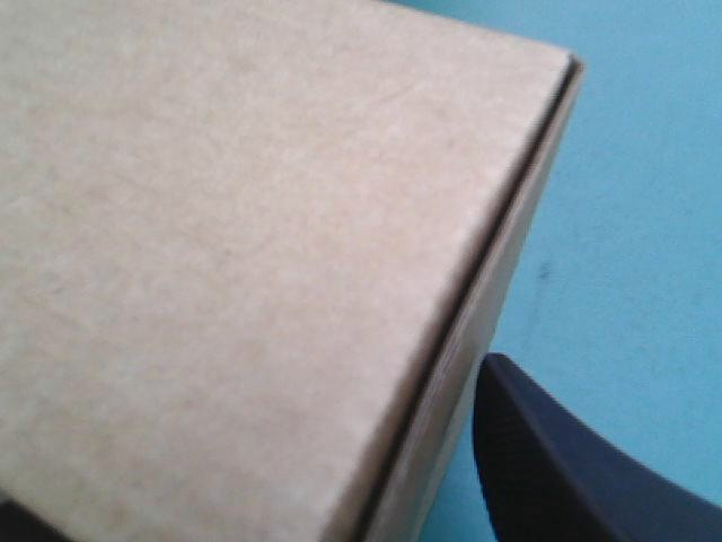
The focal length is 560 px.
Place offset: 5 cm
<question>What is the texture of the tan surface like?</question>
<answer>Mottled, with faint speckles</answer>
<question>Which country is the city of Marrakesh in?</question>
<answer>Morocco</answer>
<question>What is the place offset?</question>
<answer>The place offset is 5 cm.</answer>
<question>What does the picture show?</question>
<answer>A close-up of a pale tan, box-like object with a dark gap along its edge, against a blue surface, with a dark gripper finger at the lower right.</answer>
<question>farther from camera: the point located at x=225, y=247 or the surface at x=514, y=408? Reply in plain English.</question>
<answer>The surface at x=514, y=408, I'd say.</answer>
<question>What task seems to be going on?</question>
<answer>Gripping or handling a box-like object</answer>
